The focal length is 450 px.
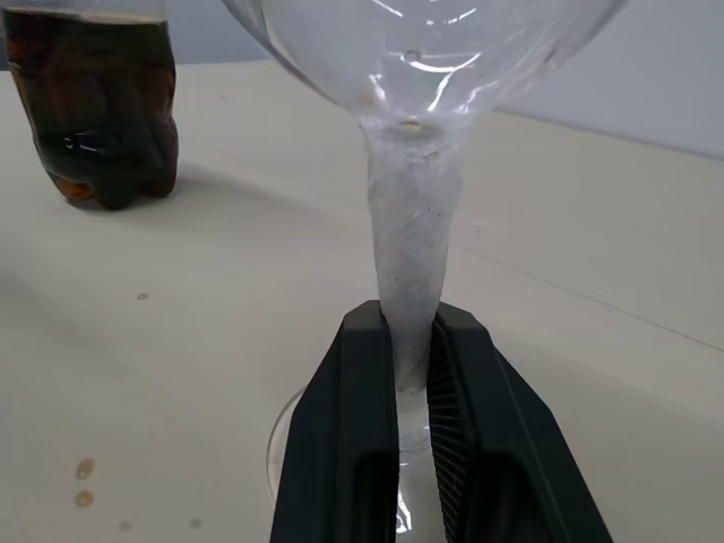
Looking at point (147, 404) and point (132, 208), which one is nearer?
point (147, 404)

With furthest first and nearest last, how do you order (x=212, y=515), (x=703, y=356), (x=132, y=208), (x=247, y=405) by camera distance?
(x=132, y=208), (x=703, y=356), (x=247, y=405), (x=212, y=515)

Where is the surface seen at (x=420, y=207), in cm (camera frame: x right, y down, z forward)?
(1.0, -1.1, 7.3)

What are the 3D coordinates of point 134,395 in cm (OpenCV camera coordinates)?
(-6.9, 3.8, 13.6)

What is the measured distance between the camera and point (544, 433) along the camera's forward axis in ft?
0.20

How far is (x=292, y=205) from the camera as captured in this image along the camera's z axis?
0.26m

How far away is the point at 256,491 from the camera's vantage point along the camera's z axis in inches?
4.47

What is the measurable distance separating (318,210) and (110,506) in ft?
0.60

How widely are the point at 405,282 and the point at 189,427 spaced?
88 mm

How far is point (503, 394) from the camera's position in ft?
0.21

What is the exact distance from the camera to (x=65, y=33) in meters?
0.18

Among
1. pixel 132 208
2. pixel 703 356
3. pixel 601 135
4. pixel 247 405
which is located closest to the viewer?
pixel 247 405

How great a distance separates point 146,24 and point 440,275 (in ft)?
0.67

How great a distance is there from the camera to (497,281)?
21.3 cm

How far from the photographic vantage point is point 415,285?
0.256 feet

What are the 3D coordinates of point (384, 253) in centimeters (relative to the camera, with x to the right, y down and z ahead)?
(0.5, -0.3, 7.8)

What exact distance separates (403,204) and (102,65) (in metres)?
0.19

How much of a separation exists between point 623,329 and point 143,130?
24.3cm

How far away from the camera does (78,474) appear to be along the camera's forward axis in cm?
11.4

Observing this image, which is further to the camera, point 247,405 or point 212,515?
point 247,405

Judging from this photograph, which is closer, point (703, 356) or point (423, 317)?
point (423, 317)

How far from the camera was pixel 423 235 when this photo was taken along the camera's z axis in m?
0.07

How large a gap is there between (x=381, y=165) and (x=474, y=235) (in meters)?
0.19
